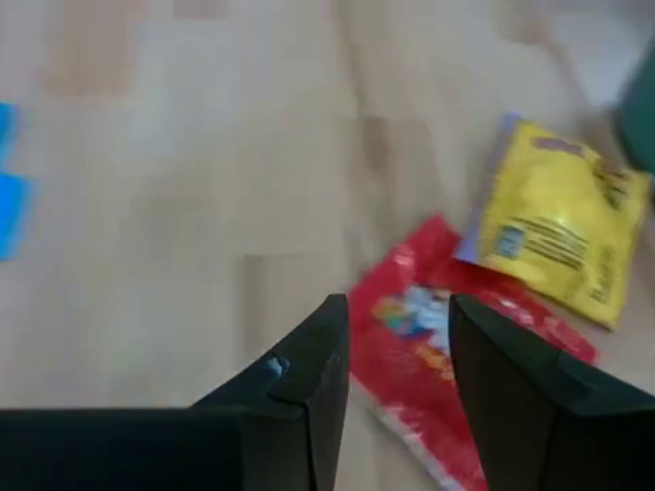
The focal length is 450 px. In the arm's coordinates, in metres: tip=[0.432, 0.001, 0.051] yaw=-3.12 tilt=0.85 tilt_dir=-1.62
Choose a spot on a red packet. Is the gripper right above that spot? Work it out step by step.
Red packet: at (431, 343)
Going straight down, the gripper lands at: (384, 365)
Error right in the image ≈ 0.016 m
Error up in the image ≈ 0.008 m
Image right, in the arm's axes = (cos(yaw), sin(yaw)) = (cos(-3.12), sin(-3.12)) = (-1.000, -0.022)
Image up, in the arm's axes = (-sin(yaw), cos(yaw)) = (0.022, -1.000)
Move = error right × image right + error up × image up = 0.016 × (-1.000, -0.022) + 0.008 × (0.022, -1.000) = (-0.016, -0.008) m
Goal = tip + move = (0.432, 0.001) + (-0.016, -0.008) = (0.416, -0.007) m
Distance to move = √((-0.016)² + (-0.008)²) = 0.018 m
Lined up (within 0.02 m)? 0.018 < 0.02, so yes
